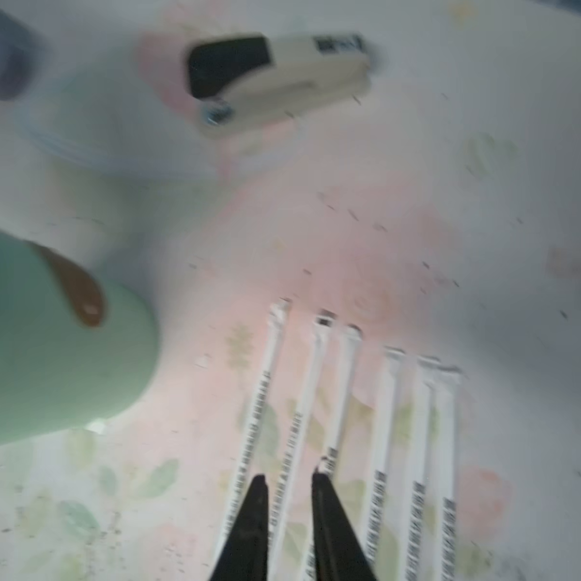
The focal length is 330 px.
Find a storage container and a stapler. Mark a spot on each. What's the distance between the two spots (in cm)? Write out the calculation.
Storage container: at (23, 352), depth ≈ 13.9 cm
Stapler: at (280, 75), depth ≈ 26.1 cm
Difference in the image plane ≈ 21.8 cm
Depth difference = 26.1 - 13.9 = 12.2 cm
Total distance = sqrt(difference in the image plane^2 + depth difference^2) = sqrt(21.8^2 + 12.2^2) = 25.0 cm
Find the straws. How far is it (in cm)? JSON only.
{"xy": [311, 383], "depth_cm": 24.9}
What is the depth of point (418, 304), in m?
0.26
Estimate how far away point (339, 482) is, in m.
0.24
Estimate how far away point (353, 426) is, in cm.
24.4
